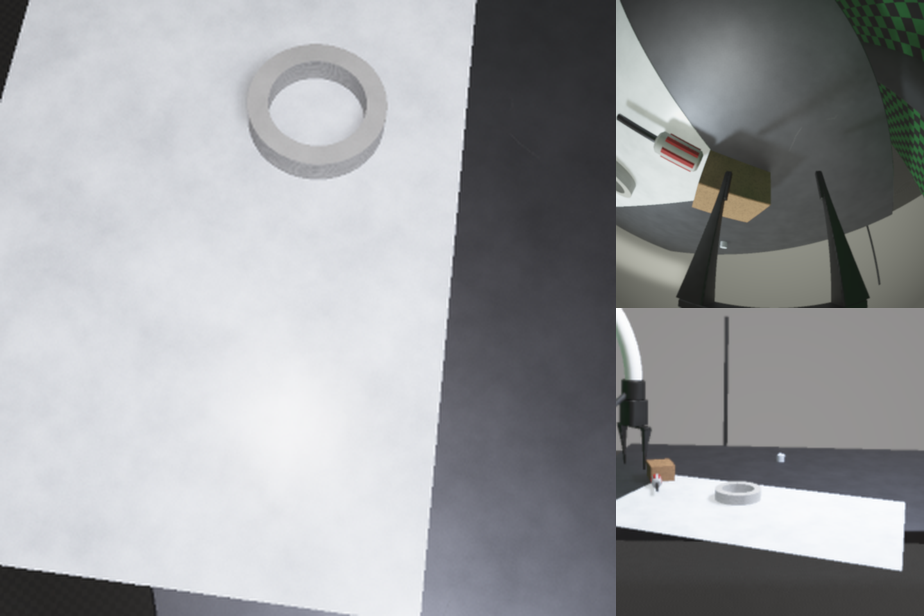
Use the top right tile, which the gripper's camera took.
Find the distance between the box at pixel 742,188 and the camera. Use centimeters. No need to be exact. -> 14 cm
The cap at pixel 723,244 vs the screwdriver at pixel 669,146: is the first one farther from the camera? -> yes
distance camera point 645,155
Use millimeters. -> 155 mm
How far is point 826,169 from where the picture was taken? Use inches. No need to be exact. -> 7 in
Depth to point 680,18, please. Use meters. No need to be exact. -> 0.06 m
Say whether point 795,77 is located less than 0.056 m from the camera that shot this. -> no
